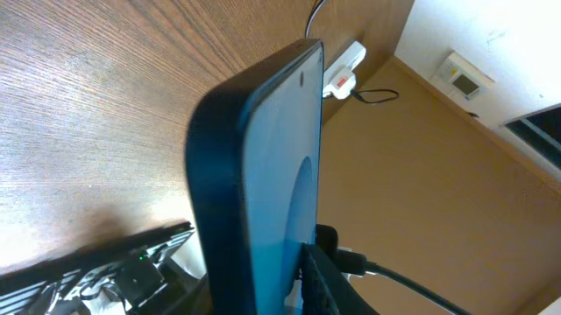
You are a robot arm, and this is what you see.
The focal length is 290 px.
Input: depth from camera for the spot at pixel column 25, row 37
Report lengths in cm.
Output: Its depth is about 15.9 centimetres.
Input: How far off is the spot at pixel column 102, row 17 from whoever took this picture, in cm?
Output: Maybe 18.1 centimetres.
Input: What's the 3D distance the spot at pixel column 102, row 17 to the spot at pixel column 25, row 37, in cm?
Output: Somewhere around 4.3 centimetres.
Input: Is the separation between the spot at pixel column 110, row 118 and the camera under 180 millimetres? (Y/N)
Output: N.
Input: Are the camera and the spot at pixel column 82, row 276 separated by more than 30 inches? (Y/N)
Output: N.
